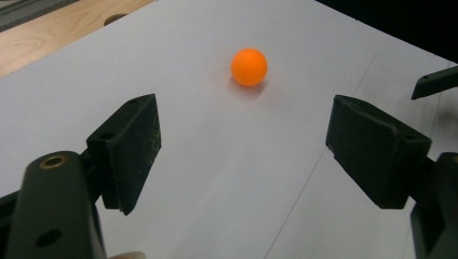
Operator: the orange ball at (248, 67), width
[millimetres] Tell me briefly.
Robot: Width-wise, the orange ball at (248, 67) comes in at 39 millimetres.
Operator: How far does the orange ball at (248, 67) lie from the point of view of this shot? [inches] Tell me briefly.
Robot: From where the picture was taken, the orange ball at (248, 67) is about 9 inches away.
